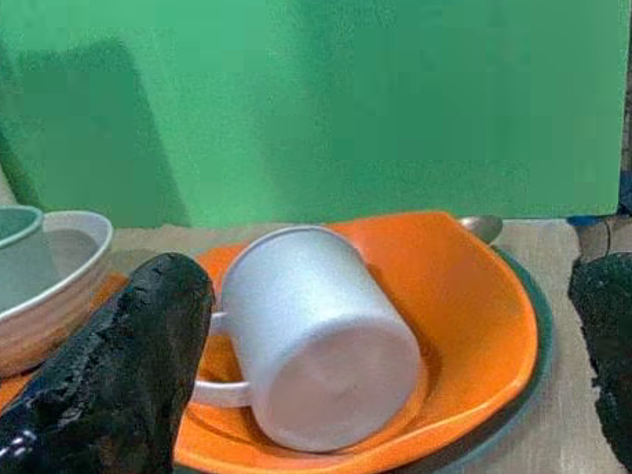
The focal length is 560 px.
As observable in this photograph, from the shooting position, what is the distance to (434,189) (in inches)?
17.41

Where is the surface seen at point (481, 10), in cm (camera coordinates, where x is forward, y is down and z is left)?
(36.5, -15.2, -11.1)

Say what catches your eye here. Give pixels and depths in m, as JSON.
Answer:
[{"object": "tipped white mug", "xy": [317, 332], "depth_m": 0.229}]

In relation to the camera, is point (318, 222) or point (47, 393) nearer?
point (47, 393)

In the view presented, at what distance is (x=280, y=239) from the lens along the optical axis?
0.287 m

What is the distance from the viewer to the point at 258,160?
479mm

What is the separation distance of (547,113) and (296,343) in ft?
0.875

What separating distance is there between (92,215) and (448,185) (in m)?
0.271

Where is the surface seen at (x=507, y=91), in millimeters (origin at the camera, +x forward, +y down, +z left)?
(386, -103, -135)

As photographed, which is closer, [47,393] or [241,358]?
[47,393]

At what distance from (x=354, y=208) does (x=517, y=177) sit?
136 millimetres

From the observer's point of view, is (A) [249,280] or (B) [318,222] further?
(B) [318,222]

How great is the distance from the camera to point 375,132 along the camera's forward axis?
434 millimetres

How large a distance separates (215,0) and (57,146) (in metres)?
0.228

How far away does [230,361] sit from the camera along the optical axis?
0.292m

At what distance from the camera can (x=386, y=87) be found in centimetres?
41.3

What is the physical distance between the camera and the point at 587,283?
0.093m

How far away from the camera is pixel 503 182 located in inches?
16.61
